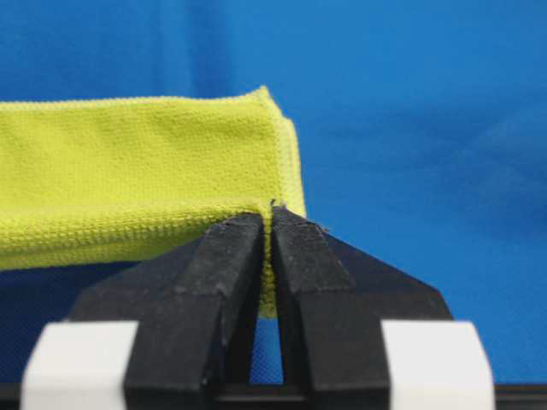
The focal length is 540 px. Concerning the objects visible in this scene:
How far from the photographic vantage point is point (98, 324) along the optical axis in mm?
73

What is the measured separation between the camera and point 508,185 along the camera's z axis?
19.6 centimetres

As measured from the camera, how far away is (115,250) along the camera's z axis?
15.4 centimetres

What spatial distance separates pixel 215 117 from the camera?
0.547 feet

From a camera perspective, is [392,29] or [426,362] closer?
[426,362]

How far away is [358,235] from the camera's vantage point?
0.618 feet

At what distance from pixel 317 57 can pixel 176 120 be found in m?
0.068

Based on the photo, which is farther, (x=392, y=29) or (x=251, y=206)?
(x=392, y=29)

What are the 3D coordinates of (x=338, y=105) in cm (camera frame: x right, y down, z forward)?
(2.7, -3.6, 20.1)

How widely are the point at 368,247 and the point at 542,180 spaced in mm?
70

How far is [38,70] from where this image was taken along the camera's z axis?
0.618 feet

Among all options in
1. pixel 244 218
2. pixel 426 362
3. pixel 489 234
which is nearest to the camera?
pixel 426 362

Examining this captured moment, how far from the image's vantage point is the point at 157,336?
7.1 cm

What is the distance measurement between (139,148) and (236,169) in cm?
3.1

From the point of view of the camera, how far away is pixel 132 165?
0.549 ft

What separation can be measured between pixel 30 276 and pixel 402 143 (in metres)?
0.134

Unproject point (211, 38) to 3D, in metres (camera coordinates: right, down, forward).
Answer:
(-0.020, -0.061, 0.205)

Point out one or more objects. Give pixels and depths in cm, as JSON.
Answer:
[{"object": "towel", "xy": [129, 183], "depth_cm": 16.7}]
